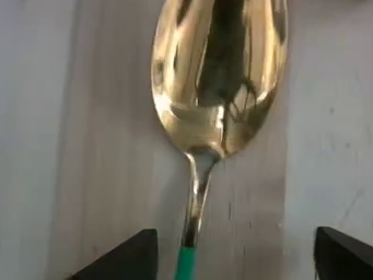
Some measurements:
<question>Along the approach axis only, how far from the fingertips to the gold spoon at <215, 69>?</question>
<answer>1.9 centimeters</answer>
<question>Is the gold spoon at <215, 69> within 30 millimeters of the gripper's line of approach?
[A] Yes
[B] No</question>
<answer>B</answer>
